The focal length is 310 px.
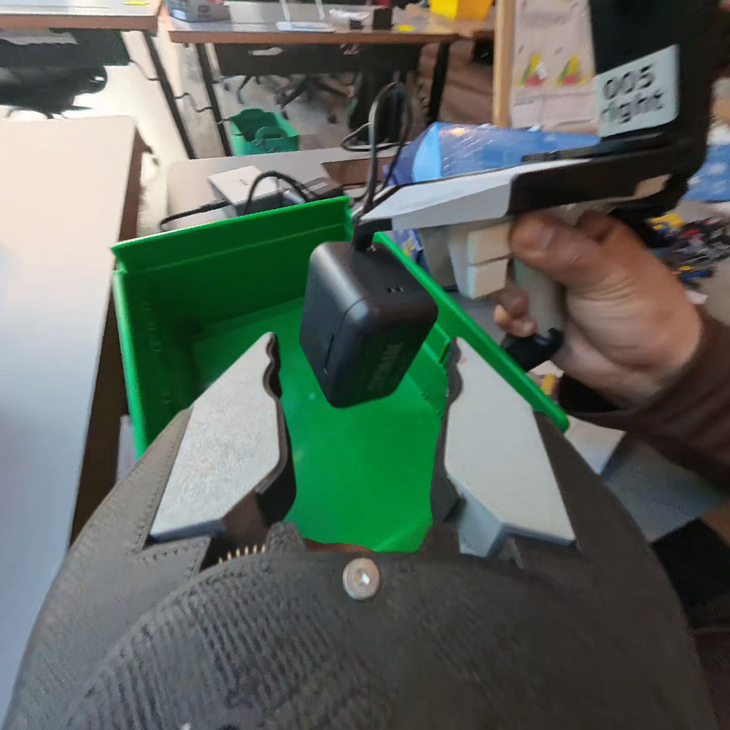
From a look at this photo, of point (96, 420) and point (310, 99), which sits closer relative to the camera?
point (96, 420)

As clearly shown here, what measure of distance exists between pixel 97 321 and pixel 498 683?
11.96 inches

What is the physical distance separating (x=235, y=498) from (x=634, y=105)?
25.0cm

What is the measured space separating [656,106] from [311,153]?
1.968ft

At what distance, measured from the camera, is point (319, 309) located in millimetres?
135

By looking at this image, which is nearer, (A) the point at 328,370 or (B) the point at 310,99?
(A) the point at 328,370

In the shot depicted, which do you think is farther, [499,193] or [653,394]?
[653,394]

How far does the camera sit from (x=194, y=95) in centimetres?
276.5

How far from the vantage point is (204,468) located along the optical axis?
0.07 m

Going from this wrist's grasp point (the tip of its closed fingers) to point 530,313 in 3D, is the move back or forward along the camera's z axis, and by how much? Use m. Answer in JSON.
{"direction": "forward", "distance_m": 0.041}

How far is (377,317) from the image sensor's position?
113 millimetres

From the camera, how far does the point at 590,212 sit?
0.17 meters

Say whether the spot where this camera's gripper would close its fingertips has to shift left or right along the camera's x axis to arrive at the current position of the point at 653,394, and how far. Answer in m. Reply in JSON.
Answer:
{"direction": "right", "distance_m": 0.169}

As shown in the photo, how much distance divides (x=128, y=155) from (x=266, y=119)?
1.97 metres

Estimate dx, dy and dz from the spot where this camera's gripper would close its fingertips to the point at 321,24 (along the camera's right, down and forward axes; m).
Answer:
(-0.187, -1.448, 1.162)

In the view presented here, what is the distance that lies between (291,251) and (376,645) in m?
0.33

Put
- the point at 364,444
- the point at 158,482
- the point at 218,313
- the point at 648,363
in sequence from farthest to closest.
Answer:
the point at 218,313
the point at 364,444
the point at 648,363
the point at 158,482

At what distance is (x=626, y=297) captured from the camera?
156mm

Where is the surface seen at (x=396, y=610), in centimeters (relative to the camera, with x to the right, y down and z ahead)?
(0.5, 3.7, 4.6)

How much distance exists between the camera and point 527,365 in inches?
8.54

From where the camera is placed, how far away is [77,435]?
0.18 meters

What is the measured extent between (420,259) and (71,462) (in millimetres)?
336

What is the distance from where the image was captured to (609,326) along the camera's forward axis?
16.6cm

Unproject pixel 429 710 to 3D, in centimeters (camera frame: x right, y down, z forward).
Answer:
(0.8, 4.3, 3.8)

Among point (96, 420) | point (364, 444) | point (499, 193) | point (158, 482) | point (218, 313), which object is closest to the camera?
point (158, 482)

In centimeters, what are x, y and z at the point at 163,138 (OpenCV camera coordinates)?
(-145.4, -163.0, 220.8)

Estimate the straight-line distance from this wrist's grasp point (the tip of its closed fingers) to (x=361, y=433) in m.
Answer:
0.14
